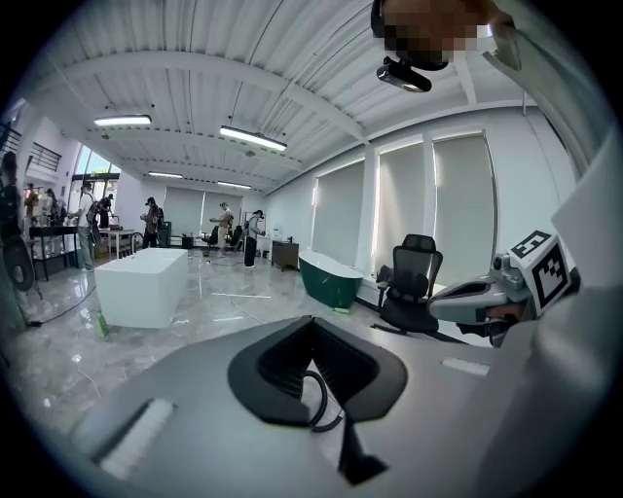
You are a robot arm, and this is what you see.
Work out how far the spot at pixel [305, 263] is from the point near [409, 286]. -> 1.55 m
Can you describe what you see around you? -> I see a large, bright room with a corrugated white ceiling, strip lights and tall windows covered by blinds. Two bathtubs and an office chair stand on the shiny floor, and several people are standing further back. A black-and-white square marker is on a device at the right.
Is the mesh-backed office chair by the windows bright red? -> No, it's black.
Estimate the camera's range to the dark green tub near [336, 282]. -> 1.97 m
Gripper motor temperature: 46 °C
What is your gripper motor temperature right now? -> 46 °C.
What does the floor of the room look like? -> Shiny, light grey, marble-like tiles.
